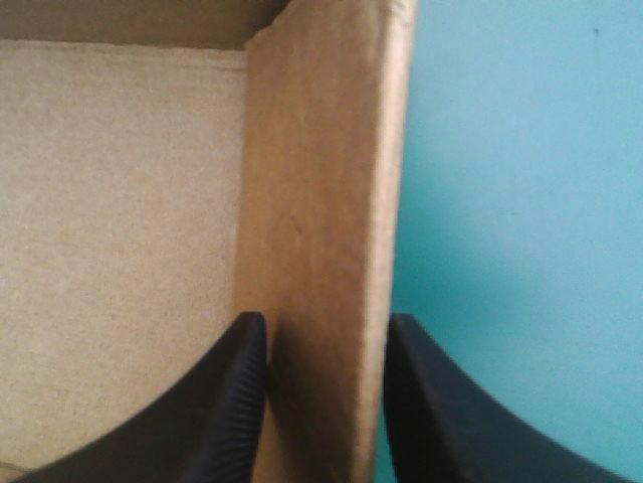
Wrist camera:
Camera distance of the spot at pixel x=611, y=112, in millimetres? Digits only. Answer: 165
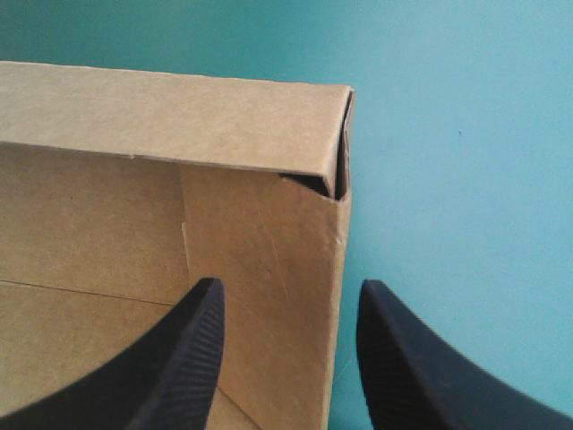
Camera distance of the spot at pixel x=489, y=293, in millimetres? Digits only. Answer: 316
